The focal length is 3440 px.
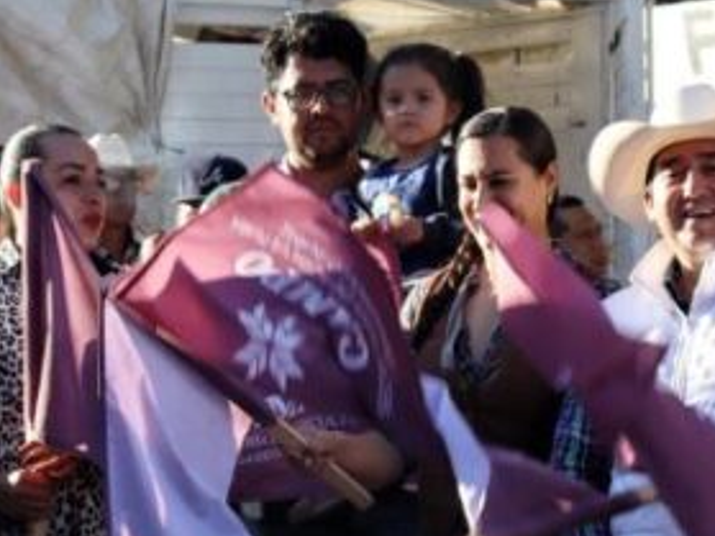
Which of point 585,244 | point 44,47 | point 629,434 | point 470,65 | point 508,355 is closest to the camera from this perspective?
point 629,434

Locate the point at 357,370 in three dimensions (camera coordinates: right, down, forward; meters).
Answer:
(0.00, 0.20, 6.83)

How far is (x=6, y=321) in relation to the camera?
8.10 meters

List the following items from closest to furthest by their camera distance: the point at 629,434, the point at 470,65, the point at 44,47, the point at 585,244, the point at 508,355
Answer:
the point at 629,434 < the point at 508,355 < the point at 470,65 < the point at 585,244 < the point at 44,47

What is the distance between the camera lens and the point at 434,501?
7.32 m

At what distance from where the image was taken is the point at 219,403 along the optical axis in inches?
274

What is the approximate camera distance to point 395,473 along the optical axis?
690cm

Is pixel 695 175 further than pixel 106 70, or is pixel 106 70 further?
pixel 106 70

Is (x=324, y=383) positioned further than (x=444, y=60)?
No

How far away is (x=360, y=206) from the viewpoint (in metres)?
8.14

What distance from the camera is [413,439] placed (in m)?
6.82

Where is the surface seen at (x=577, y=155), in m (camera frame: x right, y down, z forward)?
(0.97, -0.50, 15.21)

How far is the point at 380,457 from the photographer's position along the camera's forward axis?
683 cm

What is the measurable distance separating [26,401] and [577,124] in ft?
25.8

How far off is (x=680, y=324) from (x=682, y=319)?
1cm

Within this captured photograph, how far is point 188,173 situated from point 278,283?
9.57ft

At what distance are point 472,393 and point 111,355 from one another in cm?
85

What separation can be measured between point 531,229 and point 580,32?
8.01m

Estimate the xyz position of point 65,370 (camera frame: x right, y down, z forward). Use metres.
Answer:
(-0.63, 0.22, 7.46)

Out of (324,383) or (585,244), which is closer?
(324,383)

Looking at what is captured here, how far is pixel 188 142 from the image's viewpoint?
16.0 m

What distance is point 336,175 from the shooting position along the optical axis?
26.8 ft

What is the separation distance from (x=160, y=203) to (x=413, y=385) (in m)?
8.18
